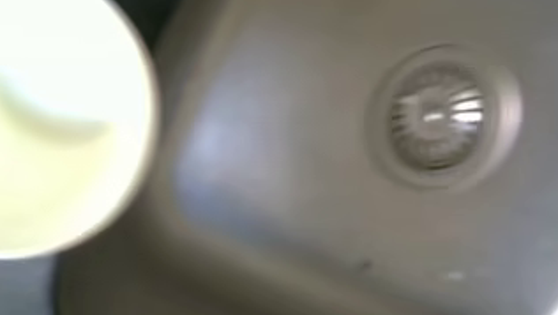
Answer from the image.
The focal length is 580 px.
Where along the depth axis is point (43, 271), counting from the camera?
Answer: It's roughly 23.2 centimeters from the lens.
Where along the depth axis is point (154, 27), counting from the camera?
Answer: It's roughly 21.4 centimeters from the lens.
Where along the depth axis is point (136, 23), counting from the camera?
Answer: It's roughly 21.2 centimeters from the lens.
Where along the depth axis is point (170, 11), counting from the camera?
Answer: It's roughly 21.4 centimeters from the lens.
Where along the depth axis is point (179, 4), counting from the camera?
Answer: It's roughly 21.5 centimeters from the lens.
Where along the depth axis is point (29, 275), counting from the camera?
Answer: It's roughly 23.1 centimeters from the lens.
